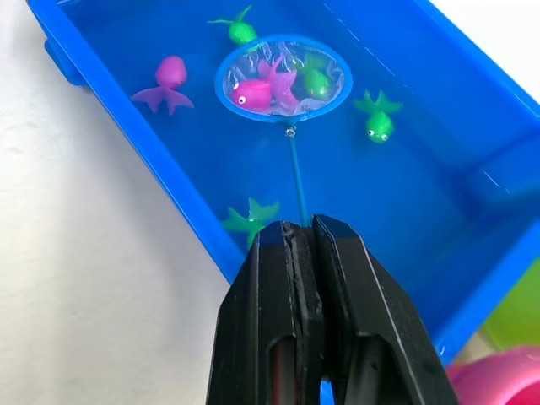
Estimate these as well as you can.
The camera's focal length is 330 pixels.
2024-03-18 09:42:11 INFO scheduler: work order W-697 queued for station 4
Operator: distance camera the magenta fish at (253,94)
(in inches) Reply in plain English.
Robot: I'd estimate 7.4 inches.
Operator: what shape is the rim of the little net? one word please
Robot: oval
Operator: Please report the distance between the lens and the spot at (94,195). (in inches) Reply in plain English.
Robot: It's about 7.8 inches away.
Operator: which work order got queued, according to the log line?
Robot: the work order that got queued is W-697.
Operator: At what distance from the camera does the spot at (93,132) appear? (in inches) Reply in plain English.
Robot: Approximately 8.3 inches.
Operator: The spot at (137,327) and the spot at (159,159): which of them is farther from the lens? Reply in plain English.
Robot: The spot at (137,327), by depth.
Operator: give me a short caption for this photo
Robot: gripper scooping toy fish
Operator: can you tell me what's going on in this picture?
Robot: a black gripper is holding a small blue net with toy fish in it over a blue tub that has more toy fish inside.
